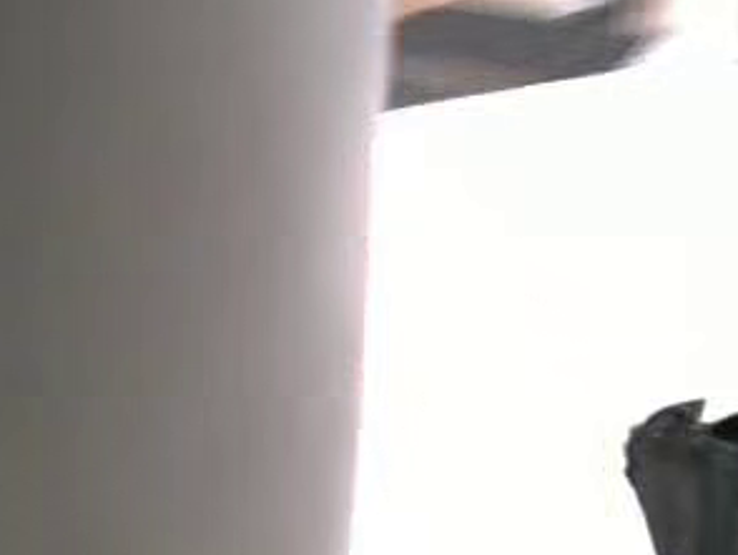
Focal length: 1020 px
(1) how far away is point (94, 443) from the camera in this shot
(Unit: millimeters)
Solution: 50
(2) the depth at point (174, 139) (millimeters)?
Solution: 49
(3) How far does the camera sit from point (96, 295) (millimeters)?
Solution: 48
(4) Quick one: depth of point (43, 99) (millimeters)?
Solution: 44
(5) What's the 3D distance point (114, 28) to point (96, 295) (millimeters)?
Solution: 12
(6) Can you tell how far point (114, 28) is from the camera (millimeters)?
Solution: 45
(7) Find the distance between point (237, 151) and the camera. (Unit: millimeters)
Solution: 52
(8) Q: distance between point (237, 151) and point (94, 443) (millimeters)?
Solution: 17
